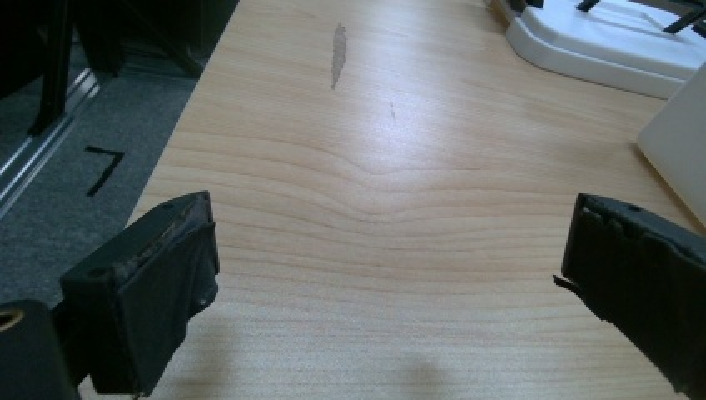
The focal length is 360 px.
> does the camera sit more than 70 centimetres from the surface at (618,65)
no
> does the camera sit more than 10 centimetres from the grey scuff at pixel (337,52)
yes
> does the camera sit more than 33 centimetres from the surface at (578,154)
no
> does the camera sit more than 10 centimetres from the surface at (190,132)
yes
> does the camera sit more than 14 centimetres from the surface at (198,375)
no
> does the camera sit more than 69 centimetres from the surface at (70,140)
yes
